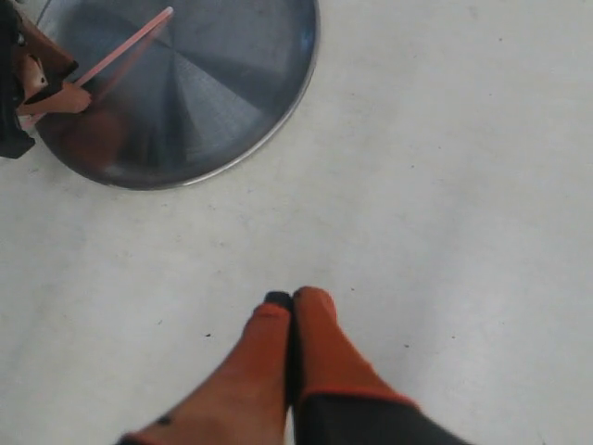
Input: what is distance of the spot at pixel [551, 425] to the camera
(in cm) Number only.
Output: 27.7
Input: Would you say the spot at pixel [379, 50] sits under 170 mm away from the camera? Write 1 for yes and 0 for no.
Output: 0
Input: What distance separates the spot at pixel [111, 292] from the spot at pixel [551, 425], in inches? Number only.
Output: 12.4
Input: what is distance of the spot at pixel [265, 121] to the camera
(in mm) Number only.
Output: 364
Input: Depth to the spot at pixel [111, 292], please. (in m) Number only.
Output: 0.358
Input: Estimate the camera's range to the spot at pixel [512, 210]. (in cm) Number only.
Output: 31.5
